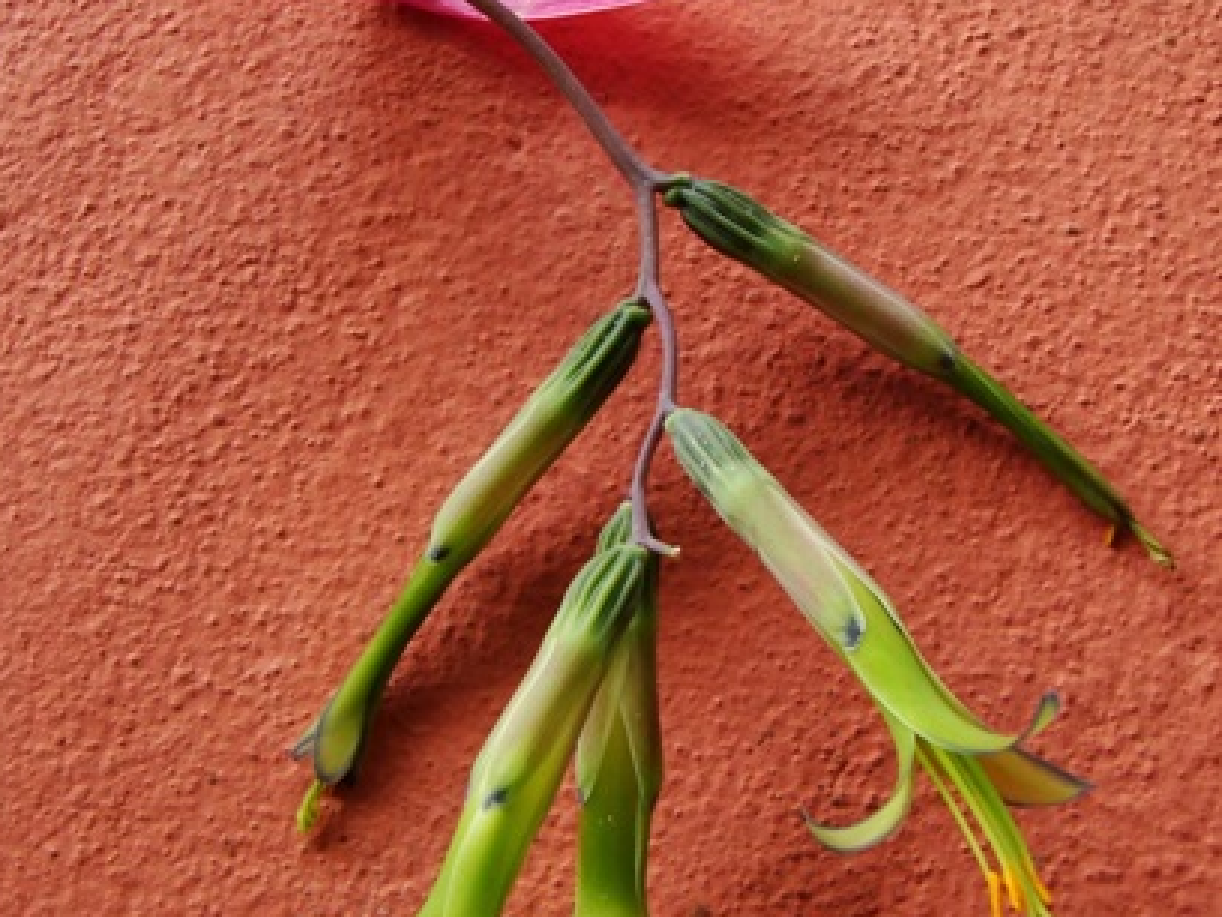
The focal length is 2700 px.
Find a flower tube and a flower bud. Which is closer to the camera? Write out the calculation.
Flower tube: at (492, 846), depth ~ 22.7 cm
Flower bud: at (891, 328), depth ~ 25.2 cm
Depths: 22.7 < 25.2
Closer to the camera: flower tube
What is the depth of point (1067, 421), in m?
0.26
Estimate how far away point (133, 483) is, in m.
0.27
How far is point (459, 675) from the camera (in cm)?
26.0
